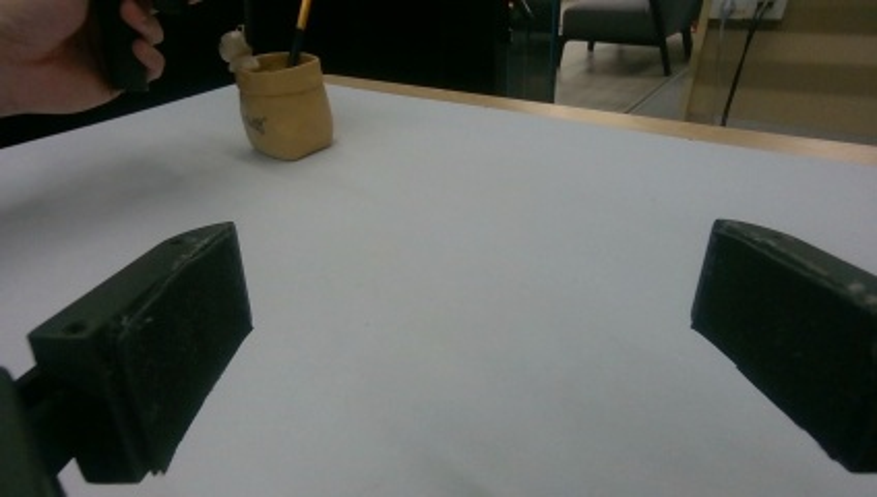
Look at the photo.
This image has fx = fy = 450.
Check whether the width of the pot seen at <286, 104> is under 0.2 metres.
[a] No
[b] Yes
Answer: [b]
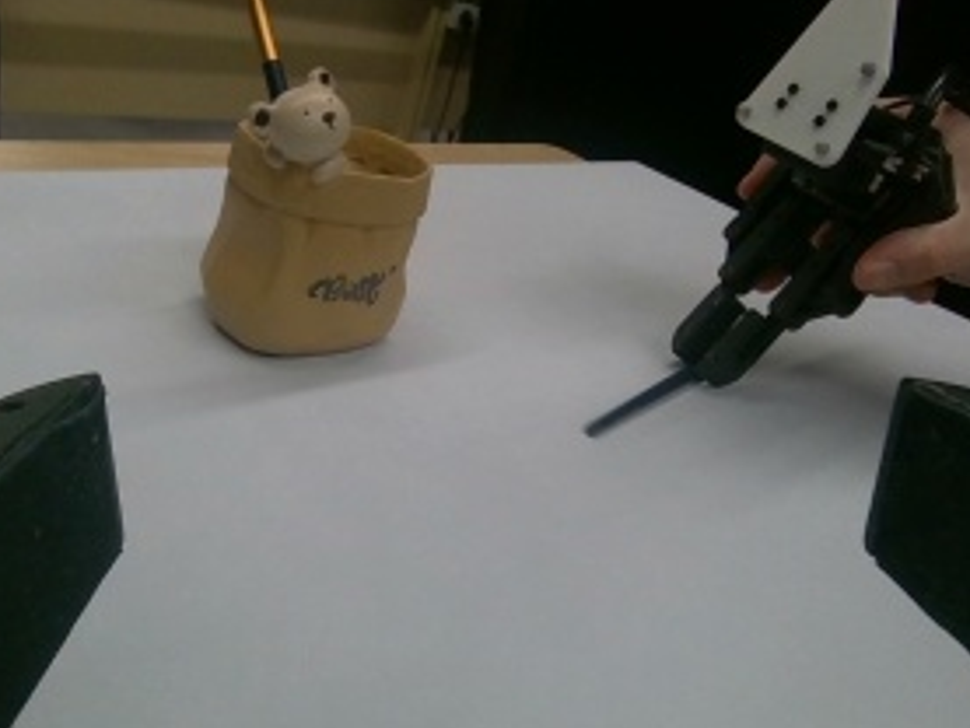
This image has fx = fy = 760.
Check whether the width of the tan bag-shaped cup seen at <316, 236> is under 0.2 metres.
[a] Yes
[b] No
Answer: [a]
